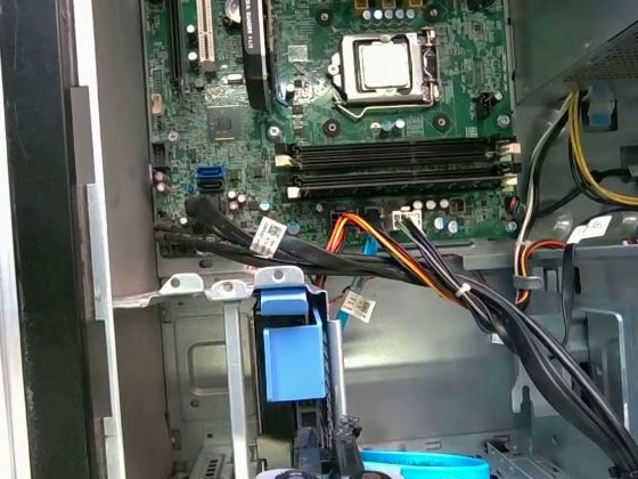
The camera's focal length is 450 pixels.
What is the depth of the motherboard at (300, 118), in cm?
30.4
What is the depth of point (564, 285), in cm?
24.5
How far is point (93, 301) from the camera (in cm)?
14.6
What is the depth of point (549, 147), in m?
0.303
